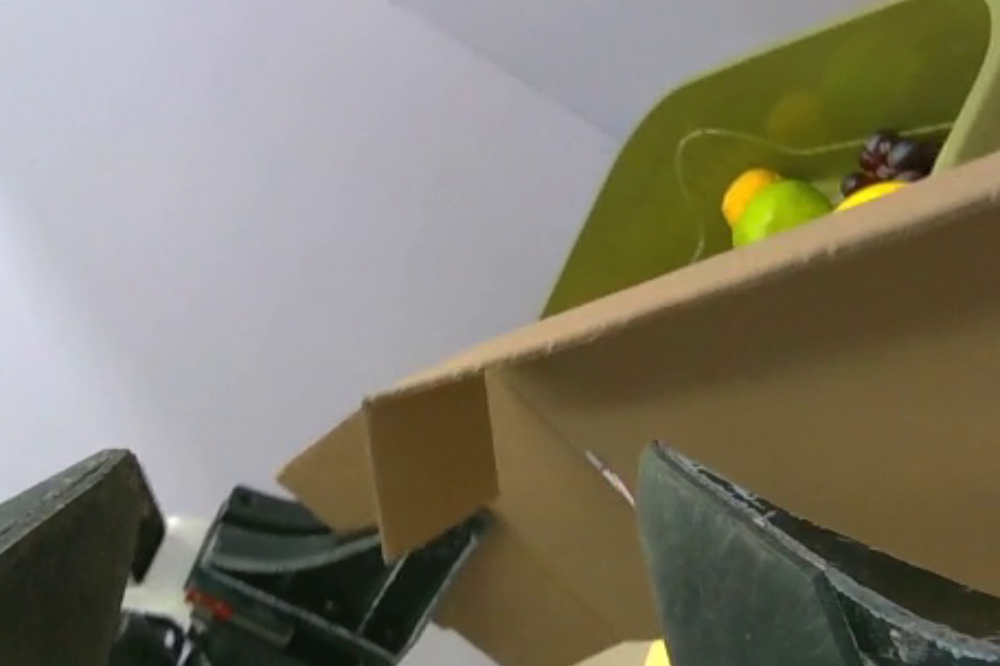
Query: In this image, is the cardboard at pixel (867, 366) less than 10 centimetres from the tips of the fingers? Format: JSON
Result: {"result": false}
